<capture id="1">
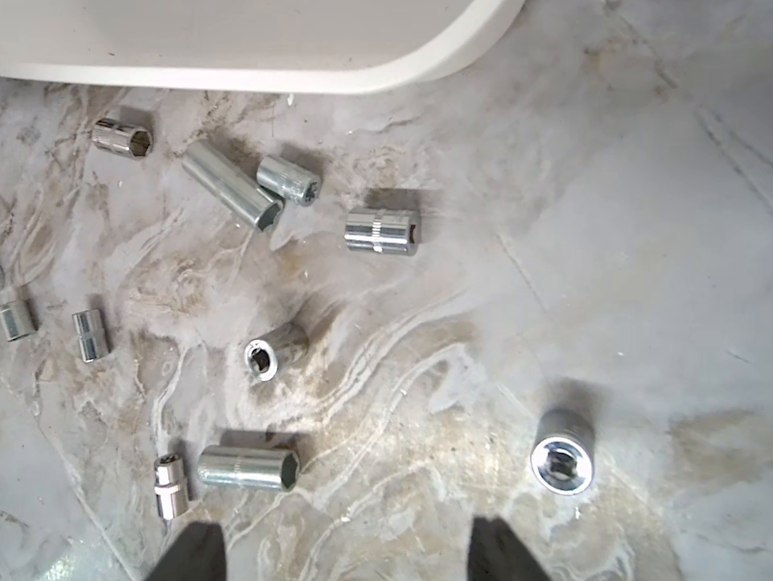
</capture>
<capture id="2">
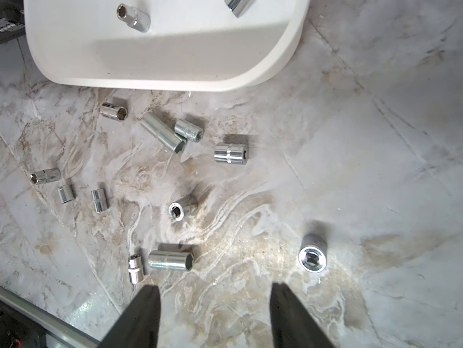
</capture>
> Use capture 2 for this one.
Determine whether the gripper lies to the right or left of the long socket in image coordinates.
right
